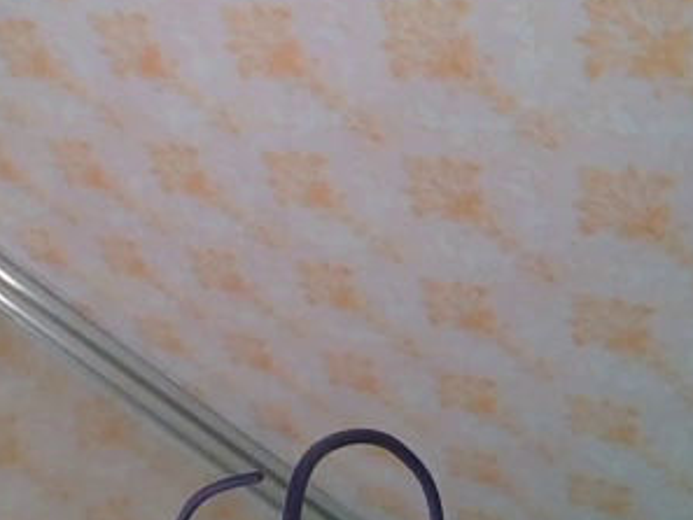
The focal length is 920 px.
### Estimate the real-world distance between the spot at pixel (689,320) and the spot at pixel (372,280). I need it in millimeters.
Around 192mm, point to point.

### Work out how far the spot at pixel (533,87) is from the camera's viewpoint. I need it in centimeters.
About 42.3cm from the camera.

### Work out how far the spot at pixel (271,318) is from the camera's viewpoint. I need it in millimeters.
Maybe 669mm.

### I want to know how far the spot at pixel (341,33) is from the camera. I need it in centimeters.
Roughly 45.0cm from the viewpoint.

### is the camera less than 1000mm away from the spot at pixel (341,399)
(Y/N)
Y

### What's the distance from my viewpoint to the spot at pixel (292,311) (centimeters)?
It's roughly 65.0cm from the lens.

